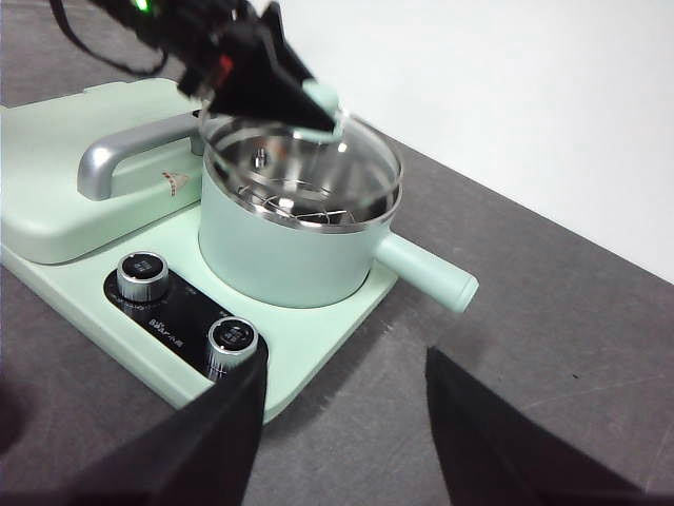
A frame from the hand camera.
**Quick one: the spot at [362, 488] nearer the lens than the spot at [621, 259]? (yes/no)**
yes

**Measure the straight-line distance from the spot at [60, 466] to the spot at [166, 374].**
8.4 cm

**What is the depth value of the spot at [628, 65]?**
58.8 cm

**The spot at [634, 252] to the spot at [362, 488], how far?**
55.1 cm

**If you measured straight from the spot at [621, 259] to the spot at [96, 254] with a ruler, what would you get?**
66.3 cm

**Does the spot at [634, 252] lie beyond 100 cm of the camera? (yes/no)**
no

